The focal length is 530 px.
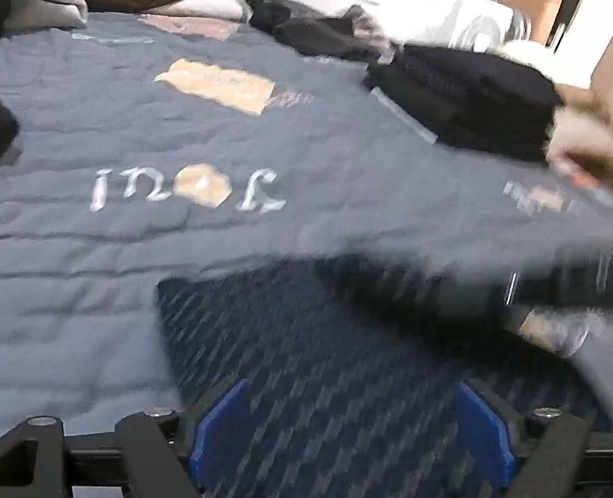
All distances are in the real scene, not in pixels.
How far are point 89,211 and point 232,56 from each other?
706 mm

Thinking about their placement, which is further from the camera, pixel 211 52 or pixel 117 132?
pixel 211 52

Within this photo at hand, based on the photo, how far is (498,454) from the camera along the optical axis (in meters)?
0.093

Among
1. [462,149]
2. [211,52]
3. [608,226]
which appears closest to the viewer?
[608,226]

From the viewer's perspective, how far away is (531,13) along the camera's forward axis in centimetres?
177.2

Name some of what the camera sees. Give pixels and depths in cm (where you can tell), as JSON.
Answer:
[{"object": "navy patterned garment", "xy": [339, 344]}, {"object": "grey quilt", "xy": [53, 251], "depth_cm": 36.8}]

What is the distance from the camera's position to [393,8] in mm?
1834

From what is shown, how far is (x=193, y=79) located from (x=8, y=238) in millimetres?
538

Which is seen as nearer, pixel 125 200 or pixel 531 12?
pixel 125 200

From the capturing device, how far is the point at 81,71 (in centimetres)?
75.5

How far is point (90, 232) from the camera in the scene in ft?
1.314

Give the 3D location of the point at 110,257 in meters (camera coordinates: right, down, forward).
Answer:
(-0.148, 0.006, 0.385)

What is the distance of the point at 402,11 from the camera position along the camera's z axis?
6.073 ft

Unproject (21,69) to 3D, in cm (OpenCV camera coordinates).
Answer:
(-44.7, -27.7, 71.2)

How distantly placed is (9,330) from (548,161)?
97.8cm

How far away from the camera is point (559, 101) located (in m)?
0.888

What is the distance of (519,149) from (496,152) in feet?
0.198

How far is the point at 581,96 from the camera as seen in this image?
4.830ft
